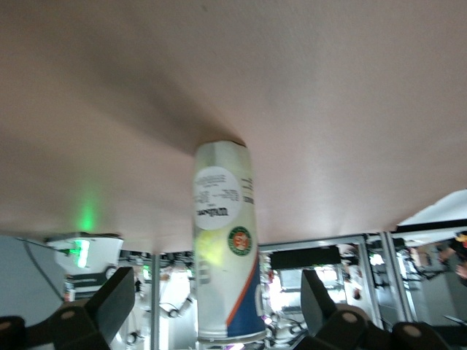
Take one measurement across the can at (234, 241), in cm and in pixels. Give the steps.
True size ≈ 6.8 cm
Edges: (194, 243), (257, 240)
Size in pixels = √((257 - 194)² + (243 - 240)²) = 63 px
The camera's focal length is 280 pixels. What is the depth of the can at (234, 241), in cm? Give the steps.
Depth = focal length · true size / size in pixels = 280 · 6.8 / 63 = 30.2 cm
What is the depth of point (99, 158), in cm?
34.8
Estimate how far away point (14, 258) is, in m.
0.82
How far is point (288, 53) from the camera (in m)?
0.21
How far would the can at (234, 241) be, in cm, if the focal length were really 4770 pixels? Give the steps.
Depth = focal length · true size / size in pixels = 4770 · 6.8 / 63 = 514.9 cm
